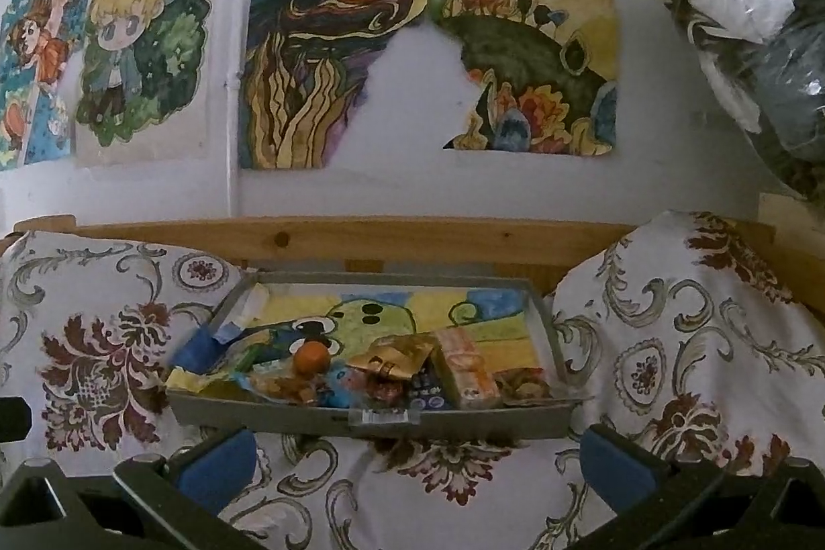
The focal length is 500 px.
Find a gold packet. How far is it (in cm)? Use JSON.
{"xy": [395, 358], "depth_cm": 41.8}
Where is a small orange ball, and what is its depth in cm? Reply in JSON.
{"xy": [313, 355], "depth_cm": 46.6}
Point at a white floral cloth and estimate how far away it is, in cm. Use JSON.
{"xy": [689, 349], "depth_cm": 35.7}
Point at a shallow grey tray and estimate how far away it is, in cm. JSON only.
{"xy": [544, 422], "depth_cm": 39.5}
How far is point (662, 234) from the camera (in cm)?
49.8
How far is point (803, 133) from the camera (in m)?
0.350
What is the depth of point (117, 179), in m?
0.679
